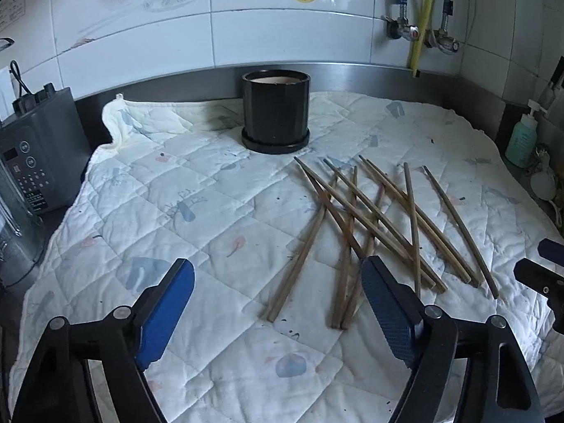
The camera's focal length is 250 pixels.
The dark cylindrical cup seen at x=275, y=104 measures 3.8 inches across.
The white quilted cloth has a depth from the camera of 12.7 inches.
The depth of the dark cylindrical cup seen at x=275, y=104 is 13.6 inches.
